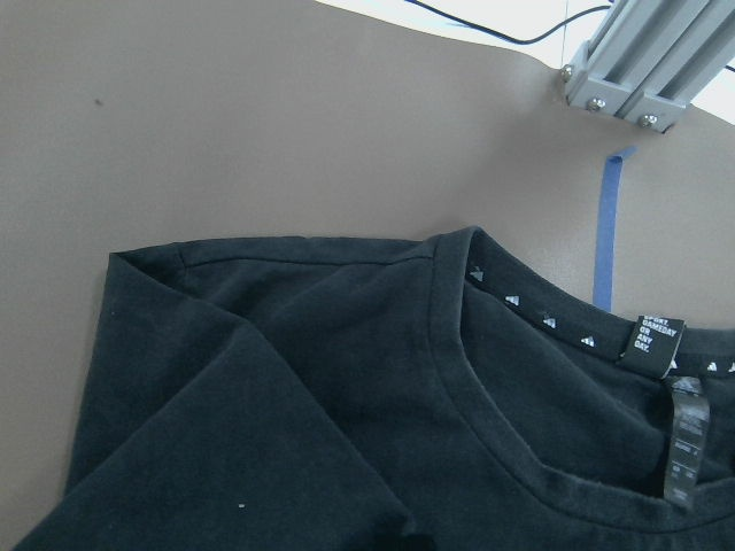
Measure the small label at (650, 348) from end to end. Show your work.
Actual size: about 3.0 cm
Edge pixels: (641, 374), (661, 318)
Size in the image = sqrt((661 - 641)^2 + (374 - 318)^2) = 59 px
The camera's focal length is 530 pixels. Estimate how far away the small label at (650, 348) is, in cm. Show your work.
Depth = focal length * actual size / size in the image = 530 * 3.0 / 59 = 26.9 cm
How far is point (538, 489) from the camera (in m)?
0.227
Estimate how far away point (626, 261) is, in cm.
28.4
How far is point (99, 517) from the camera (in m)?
0.188
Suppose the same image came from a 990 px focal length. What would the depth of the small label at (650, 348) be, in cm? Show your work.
Depth = focal length * actual size / size in the image = 990 * 3.0 / 59 = 50.3 cm
